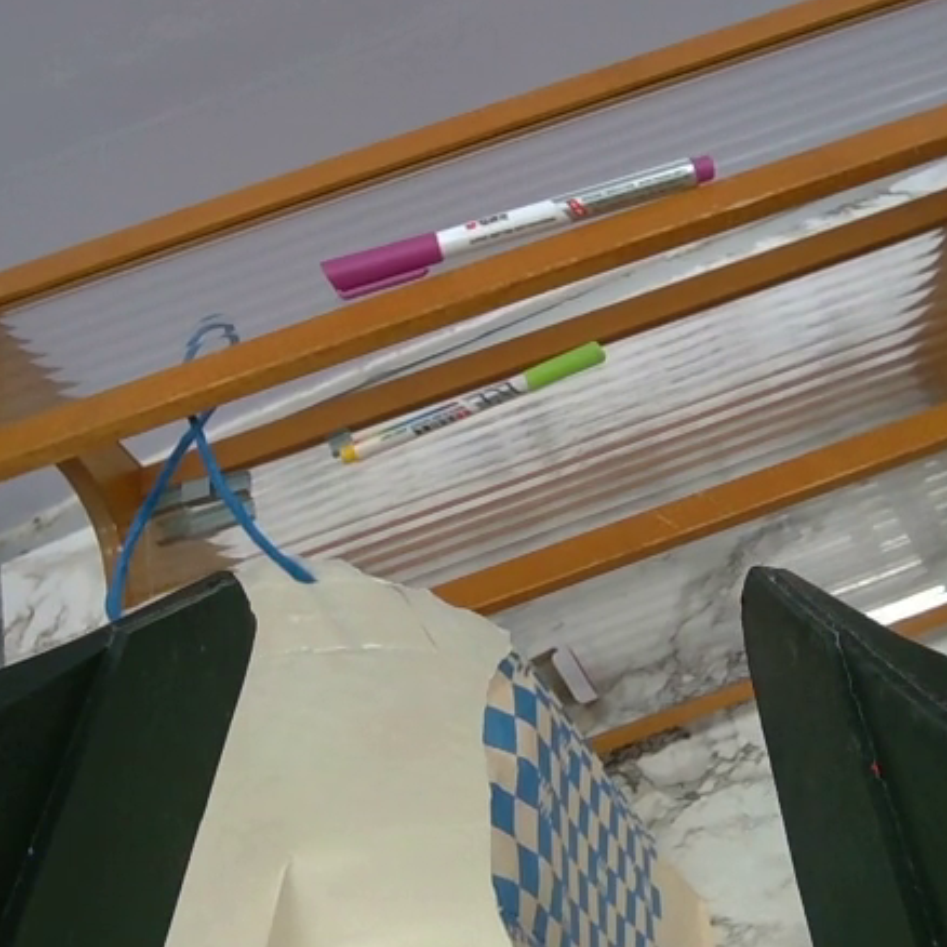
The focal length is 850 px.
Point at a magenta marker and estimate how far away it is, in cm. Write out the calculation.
Pixel: (357, 275)
Opposite edges: (331, 282), (714, 173)
Span in the image = sqrt((714 - 331)^2 + (282 - 173)^2) = 398 px
Real span ≈ 14.2 cm
Distance from the camera = focal length * real span / span in the image = 850 * 14.2 / 398 = 30.3 cm
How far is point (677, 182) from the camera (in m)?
0.300
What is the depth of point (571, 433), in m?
0.577
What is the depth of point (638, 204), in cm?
30.4
